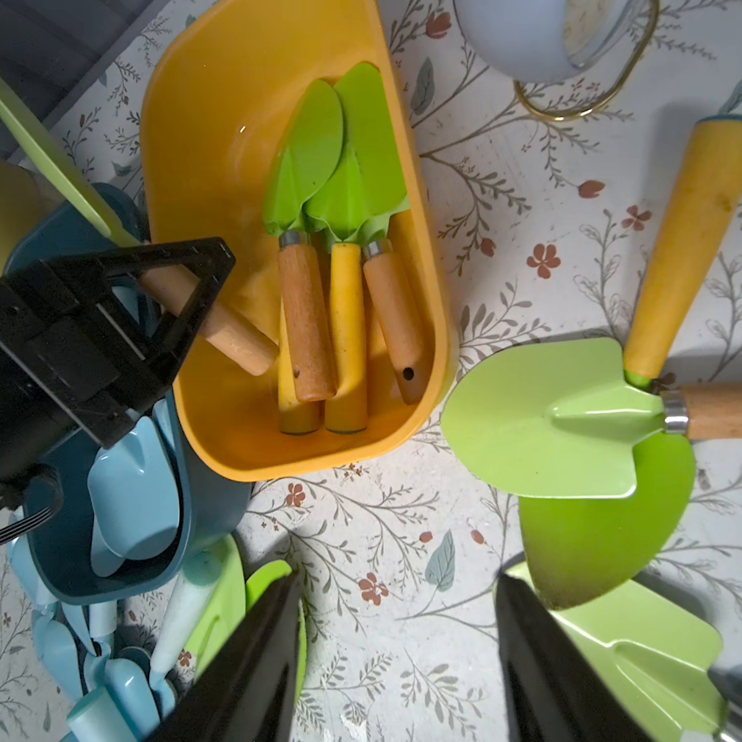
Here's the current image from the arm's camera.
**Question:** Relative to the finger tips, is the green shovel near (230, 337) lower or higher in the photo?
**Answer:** higher

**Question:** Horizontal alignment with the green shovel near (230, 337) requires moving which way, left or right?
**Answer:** left

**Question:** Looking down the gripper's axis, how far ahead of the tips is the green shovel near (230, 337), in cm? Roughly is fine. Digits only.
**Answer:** 15

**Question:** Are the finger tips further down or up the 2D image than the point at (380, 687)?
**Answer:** up

